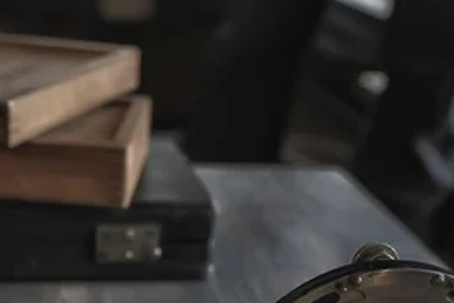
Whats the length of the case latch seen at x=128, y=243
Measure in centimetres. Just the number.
3
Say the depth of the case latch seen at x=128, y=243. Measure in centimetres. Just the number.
82
